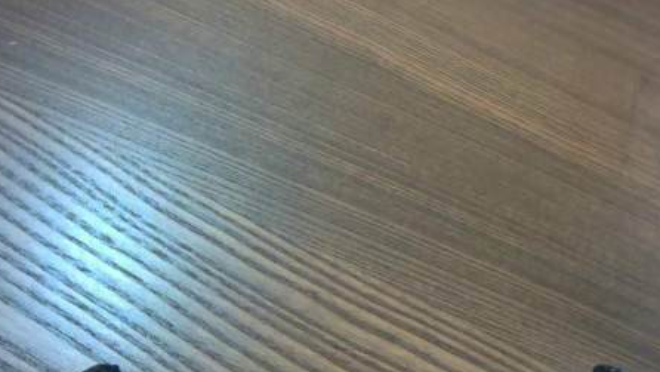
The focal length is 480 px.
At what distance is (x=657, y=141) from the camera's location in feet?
0.927

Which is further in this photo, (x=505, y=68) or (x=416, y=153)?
(x=505, y=68)

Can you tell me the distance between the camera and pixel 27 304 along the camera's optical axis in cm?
18.3

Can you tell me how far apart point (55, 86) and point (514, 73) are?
24.7 centimetres

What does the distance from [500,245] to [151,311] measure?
0.521ft

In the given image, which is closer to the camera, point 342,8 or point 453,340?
point 453,340

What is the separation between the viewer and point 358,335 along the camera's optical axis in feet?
0.641

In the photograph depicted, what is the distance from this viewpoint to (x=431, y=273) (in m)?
0.215

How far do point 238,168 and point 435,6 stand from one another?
0.566ft

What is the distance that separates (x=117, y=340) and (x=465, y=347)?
14.0 centimetres

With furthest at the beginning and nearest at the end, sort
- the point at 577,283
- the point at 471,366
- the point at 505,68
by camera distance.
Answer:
the point at 505,68, the point at 577,283, the point at 471,366

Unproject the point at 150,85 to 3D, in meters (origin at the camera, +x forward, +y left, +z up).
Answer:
(0.242, 0.087, 0.048)

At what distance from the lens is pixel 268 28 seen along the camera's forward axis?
0.900 feet

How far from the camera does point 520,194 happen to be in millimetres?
245

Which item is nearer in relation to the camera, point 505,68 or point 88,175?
point 88,175

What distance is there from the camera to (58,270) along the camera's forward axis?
191 millimetres

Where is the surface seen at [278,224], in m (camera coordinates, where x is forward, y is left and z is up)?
(0.215, 0.022, -0.017)

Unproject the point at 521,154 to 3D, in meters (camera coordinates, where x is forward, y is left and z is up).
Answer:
(0.259, -0.105, 0.017)

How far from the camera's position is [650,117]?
0.958 ft

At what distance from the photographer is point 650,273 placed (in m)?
0.234

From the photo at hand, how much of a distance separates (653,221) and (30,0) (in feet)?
1.137

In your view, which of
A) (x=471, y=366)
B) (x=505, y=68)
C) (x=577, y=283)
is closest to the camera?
(x=471, y=366)

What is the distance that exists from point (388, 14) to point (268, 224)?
0.160 metres
